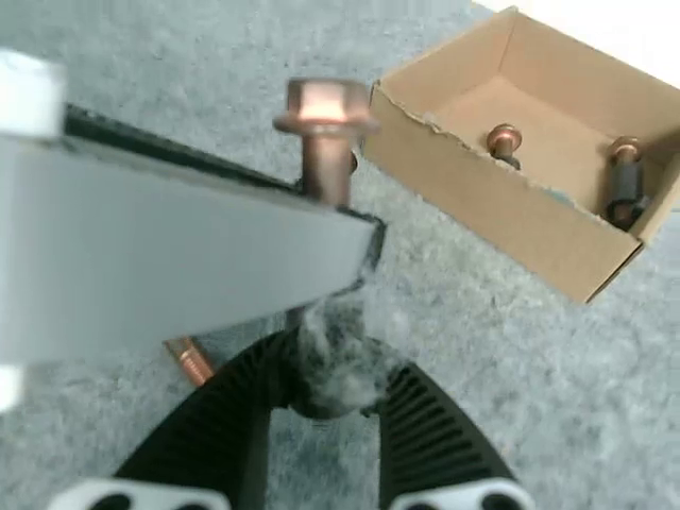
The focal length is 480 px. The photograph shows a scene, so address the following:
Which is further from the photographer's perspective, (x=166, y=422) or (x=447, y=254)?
(x=447, y=254)

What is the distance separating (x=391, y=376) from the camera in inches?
4.23

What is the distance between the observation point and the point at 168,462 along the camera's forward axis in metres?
0.08

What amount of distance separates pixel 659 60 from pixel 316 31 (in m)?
0.27

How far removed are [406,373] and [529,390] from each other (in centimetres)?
11.9

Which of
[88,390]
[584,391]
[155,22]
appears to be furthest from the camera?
[155,22]

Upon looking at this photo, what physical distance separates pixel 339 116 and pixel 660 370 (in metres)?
0.21

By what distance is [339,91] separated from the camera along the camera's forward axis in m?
0.09

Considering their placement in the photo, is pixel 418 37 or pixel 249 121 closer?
pixel 249 121

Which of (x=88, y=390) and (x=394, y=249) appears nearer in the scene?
(x=88, y=390)

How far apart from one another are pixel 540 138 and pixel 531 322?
0.488ft

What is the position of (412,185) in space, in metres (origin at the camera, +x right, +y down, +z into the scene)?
(0.034, -0.040, 0.271)

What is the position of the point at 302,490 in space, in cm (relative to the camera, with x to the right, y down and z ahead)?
(-1.8, 8.3, 16.9)

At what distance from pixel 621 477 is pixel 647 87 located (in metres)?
0.23

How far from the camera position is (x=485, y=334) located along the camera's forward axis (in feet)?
0.72

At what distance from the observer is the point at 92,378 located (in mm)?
185

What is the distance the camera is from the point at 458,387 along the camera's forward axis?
0.20 m

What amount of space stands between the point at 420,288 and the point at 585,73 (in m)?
0.20

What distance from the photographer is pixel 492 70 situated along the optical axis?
354 millimetres

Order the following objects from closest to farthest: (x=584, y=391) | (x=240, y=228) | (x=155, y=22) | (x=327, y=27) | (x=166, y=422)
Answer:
1. (x=240, y=228)
2. (x=166, y=422)
3. (x=584, y=391)
4. (x=155, y=22)
5. (x=327, y=27)

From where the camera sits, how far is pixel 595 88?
0.32 meters

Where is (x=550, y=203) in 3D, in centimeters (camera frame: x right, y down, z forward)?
(9.0, -2.3, 21.7)

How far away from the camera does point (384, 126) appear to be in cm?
25.9
